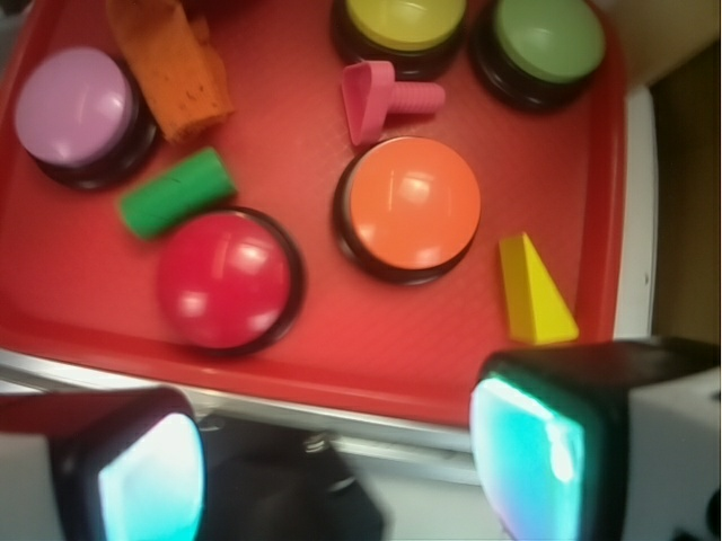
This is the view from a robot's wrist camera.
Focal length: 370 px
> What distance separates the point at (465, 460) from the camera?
roughly 22 cm
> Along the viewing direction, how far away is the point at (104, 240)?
roughly 23 cm
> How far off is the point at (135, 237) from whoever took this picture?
roughly 23 cm
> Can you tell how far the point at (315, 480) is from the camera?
roughly 19 cm
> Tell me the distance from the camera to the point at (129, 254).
roughly 23 cm
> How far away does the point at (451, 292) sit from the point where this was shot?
roughly 23 cm
